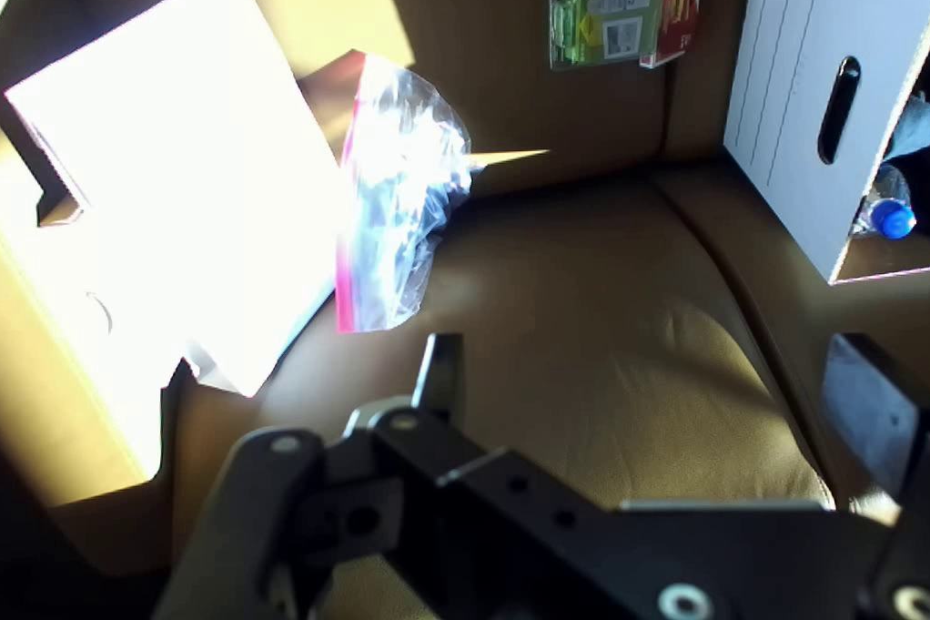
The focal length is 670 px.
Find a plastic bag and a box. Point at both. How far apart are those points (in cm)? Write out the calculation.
Plastic bag: pixel (394, 200), depth ~ 67.2 cm
Box: pixel (793, 92), depth ~ 66.4 cm
Gap across the image ~ 41.1 cm
Depth gap = 67.2 - 66.4 = 0.8 cm
Total distance = sqrt(gap across the image**2 + depth gap**2) = sqrt(41.1**2 + 0.8**2) = 41.1 cm
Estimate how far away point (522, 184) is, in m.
0.805
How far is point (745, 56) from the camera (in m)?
0.746
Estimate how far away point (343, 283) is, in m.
0.612
